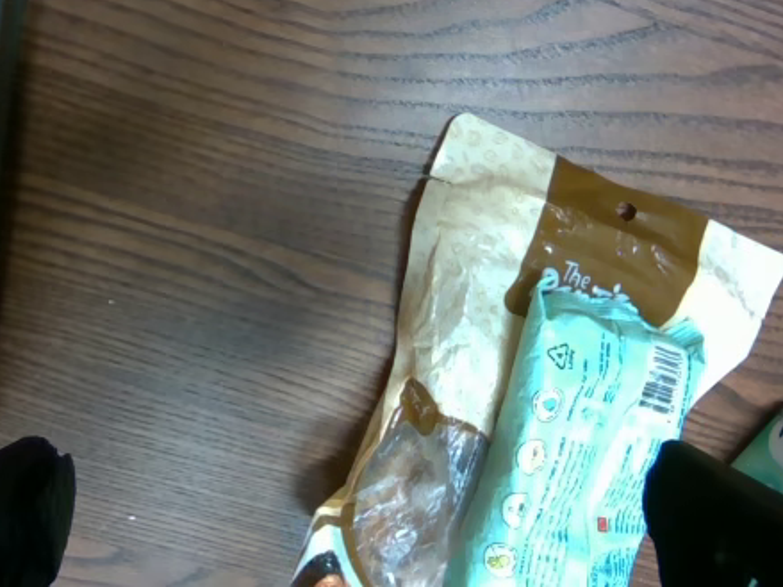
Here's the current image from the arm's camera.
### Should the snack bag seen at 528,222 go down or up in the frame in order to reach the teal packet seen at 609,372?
down

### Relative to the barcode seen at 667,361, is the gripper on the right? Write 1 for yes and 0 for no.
0

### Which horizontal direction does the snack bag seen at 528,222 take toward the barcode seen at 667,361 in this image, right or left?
right

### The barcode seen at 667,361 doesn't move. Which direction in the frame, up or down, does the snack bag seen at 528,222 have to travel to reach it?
down

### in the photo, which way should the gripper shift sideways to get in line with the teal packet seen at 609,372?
right

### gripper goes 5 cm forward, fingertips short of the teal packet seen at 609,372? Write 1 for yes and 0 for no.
1

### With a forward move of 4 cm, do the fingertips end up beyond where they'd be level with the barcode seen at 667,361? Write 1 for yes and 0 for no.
0

